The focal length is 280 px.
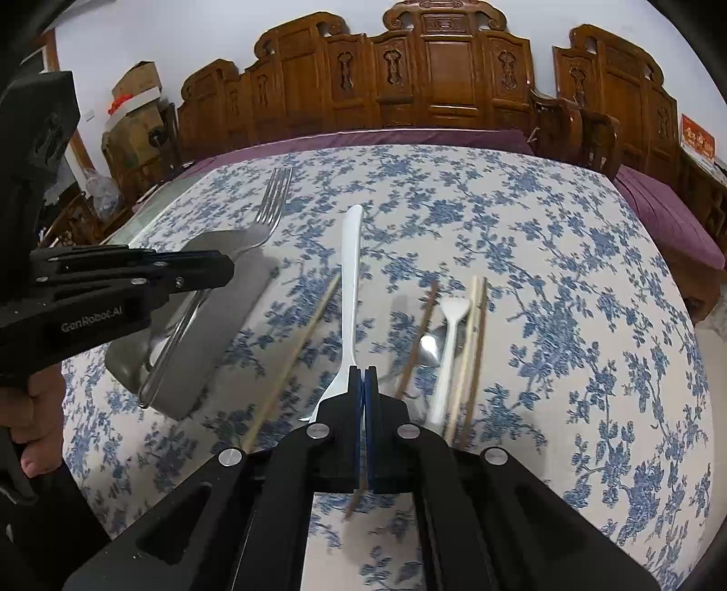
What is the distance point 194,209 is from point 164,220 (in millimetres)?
110

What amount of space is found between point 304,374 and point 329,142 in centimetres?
105.5

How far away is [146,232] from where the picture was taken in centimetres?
53.1

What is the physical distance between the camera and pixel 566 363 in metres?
0.183

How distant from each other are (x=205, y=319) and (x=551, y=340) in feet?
0.995

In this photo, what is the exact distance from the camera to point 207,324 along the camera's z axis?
22.4 centimetres

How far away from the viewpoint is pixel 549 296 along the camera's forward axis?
0.747 feet

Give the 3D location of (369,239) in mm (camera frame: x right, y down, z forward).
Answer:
(9, -79, 324)

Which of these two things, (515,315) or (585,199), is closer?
(515,315)

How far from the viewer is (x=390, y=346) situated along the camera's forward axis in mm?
227

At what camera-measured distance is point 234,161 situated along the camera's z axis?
45.68 inches

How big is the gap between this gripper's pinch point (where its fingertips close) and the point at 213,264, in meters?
0.102

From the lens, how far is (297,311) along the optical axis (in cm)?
26.9

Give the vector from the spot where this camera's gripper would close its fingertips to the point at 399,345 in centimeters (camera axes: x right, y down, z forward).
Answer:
(3.0, -0.5, 9.7)

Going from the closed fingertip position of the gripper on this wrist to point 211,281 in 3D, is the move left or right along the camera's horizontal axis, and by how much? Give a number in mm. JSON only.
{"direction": "left", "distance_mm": 84}

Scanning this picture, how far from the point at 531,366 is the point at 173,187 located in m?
1.060

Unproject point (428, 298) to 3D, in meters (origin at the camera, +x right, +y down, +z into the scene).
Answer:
(0.061, -0.008, 0.252)

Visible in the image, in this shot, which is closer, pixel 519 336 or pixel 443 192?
pixel 519 336

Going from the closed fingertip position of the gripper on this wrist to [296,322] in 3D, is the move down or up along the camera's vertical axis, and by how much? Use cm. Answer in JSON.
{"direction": "up", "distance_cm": 2.2}

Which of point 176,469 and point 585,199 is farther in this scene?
point 585,199

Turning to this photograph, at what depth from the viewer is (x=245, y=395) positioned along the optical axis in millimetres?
216

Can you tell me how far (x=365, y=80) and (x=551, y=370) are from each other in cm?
129.9

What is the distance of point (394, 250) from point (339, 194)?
177mm

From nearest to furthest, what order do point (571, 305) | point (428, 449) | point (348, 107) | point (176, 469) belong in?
1. point (428, 449)
2. point (176, 469)
3. point (571, 305)
4. point (348, 107)

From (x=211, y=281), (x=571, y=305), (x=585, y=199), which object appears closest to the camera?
(x=211, y=281)

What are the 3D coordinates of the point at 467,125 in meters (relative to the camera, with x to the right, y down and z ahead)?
(0.432, -0.743, 0.915)

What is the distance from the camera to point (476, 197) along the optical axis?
1.161ft
